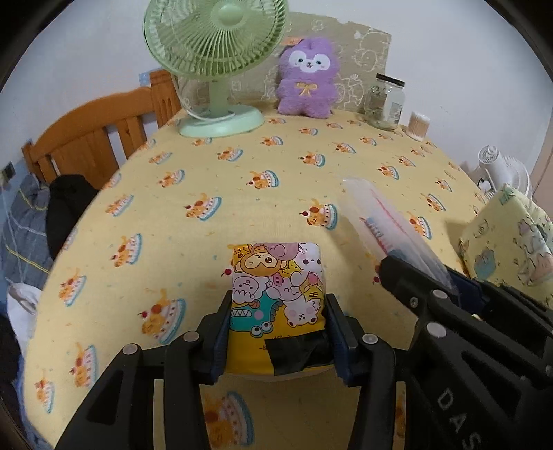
(1) In terms of depth, which comes first from the camera: the surface at x=421, y=302 or the surface at x=396, y=175?
Solution: surface at x=421, y=302
(2) Which has the larger depth value, the surface at x=459, y=226 or the surface at x=441, y=190?
Solution: surface at x=441, y=190
(3) Which of the surface at x=154, y=143 and the surface at x=422, y=104 is the camera farther from?
Solution: surface at x=422, y=104
